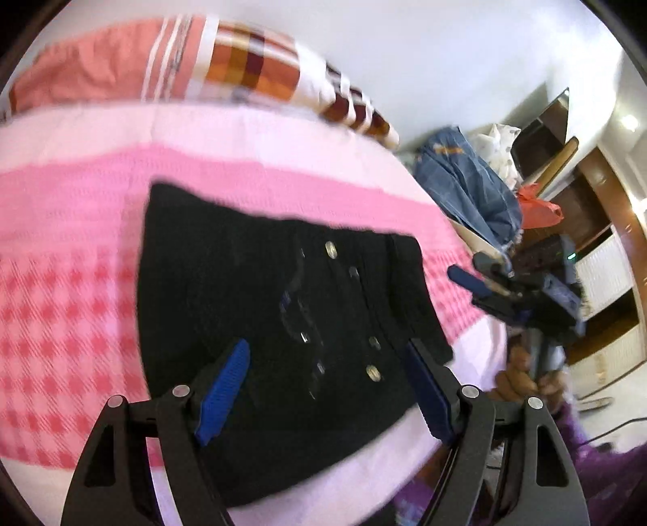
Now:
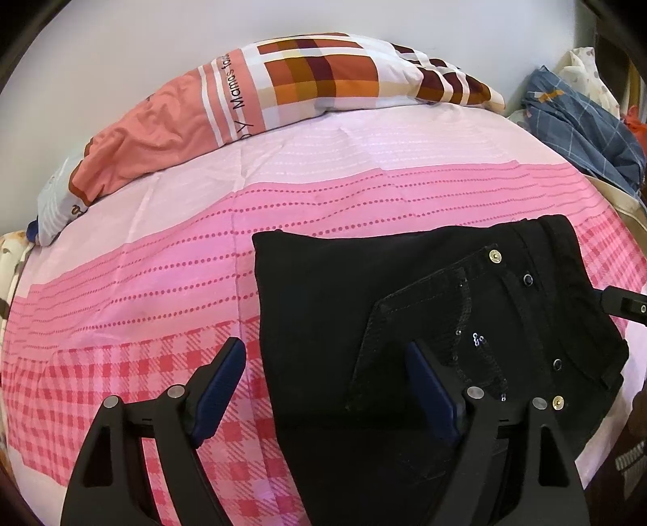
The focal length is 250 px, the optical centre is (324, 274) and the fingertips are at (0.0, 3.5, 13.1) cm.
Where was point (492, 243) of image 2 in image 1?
[331, 241]
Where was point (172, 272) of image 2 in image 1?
[70, 199]
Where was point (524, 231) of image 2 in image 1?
[363, 238]
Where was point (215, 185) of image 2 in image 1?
[126, 132]
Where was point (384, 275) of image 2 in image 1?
[239, 237]
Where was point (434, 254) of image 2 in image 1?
[283, 235]
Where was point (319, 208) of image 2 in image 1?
[201, 178]
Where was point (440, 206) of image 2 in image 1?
[298, 206]
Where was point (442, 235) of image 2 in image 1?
[291, 222]
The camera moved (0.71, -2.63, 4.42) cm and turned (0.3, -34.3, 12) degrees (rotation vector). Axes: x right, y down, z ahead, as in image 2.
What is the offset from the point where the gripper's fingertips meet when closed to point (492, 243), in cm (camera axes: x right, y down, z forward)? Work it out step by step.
Match in image 1: (331, 241)
Lens distortion: too large to triangulate
Depth by eye: about 14.1 cm
Right of the camera: about 11.4 cm
Down from the camera: about -2.1 cm
Offset = (right, down, depth) - fingertips = (11.4, -2.1, 14.1) - (0.0, 3.5, 13.1) = (11.4, -5.6, 1.0) cm
Would the fingertips close on that exact spot? no
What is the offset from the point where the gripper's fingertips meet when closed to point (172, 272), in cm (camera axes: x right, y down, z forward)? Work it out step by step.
Match in image 1: (70, 199)
Lens distortion: too large to triangulate
Depth by eye: about 18.2 cm
Right of the camera: about -12.7 cm
Down from the camera: about -0.1 cm
Offset = (right, down, depth) - fingertips = (-12.7, -0.1, 18.2) - (0.0, 3.5, 13.1) = (-12.7, -3.6, 5.1) cm
Would the fingertips close on that exact spot? no
